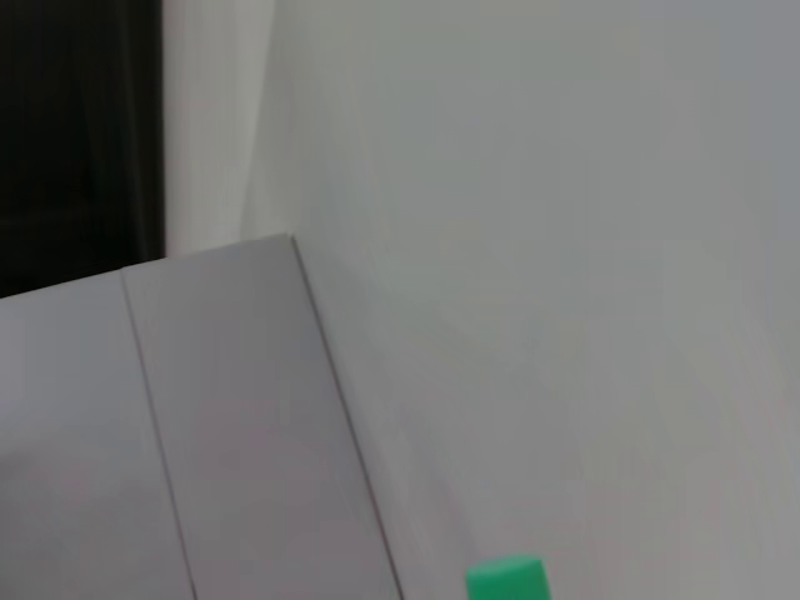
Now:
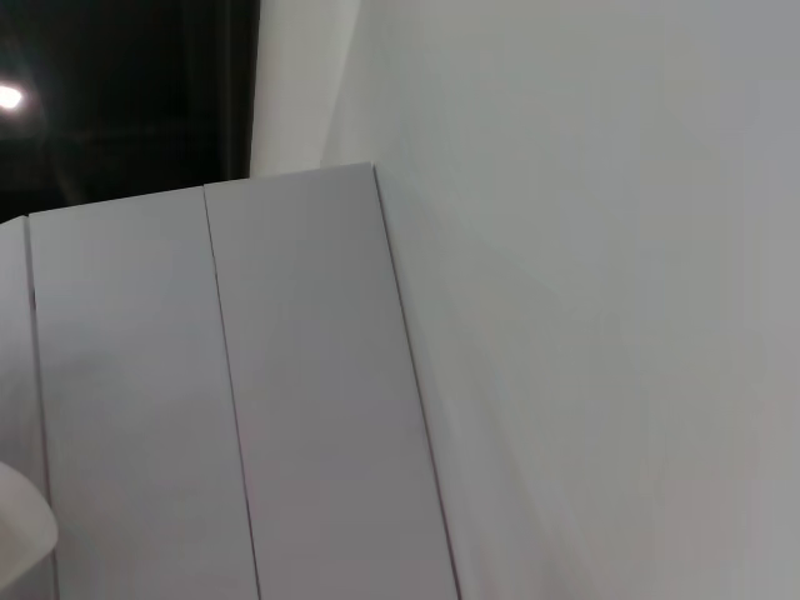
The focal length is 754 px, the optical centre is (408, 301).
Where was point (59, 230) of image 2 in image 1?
out of view
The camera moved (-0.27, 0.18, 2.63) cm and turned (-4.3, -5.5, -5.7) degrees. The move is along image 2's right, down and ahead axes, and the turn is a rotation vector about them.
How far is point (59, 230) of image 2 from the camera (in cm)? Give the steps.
In image 1: out of view, so can't triangulate
Depth by eye: about 64.2 cm
